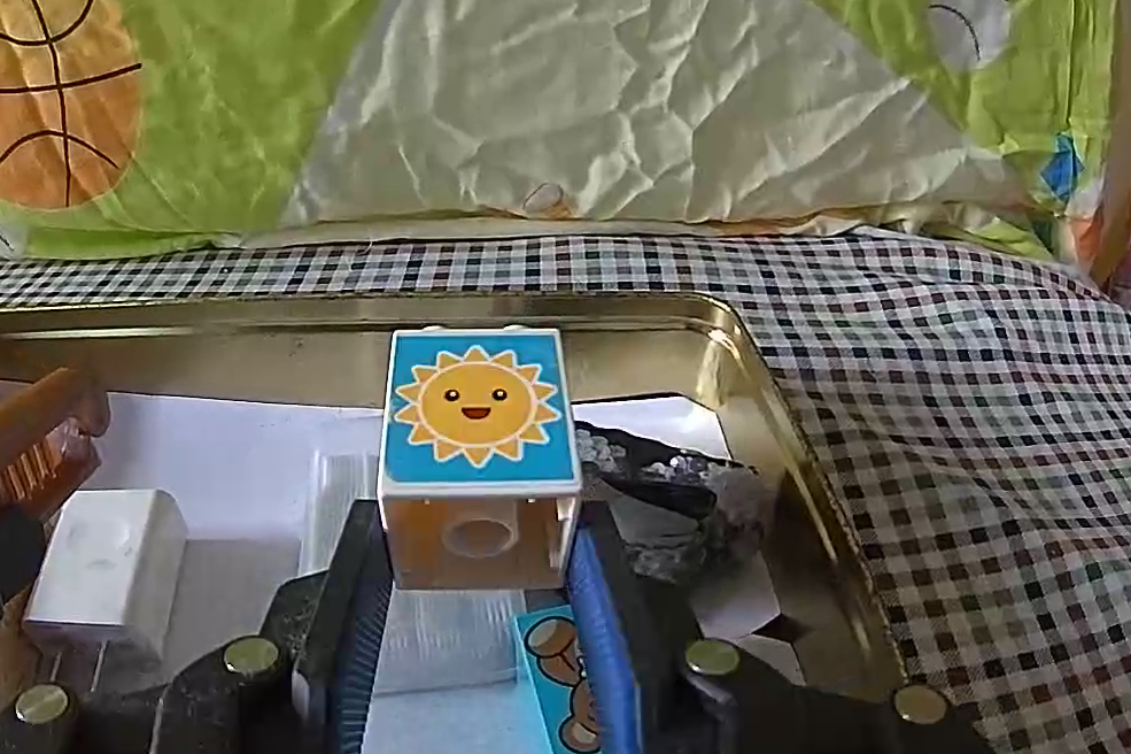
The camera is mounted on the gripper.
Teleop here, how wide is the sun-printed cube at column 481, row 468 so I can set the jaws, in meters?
0.030 meters
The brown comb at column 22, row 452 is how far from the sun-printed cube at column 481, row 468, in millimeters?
105 millimeters
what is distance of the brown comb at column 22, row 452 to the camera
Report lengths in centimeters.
13.2 centimeters
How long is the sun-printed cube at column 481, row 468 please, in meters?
0.046 meters
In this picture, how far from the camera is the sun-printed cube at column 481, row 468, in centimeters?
10.8 centimeters
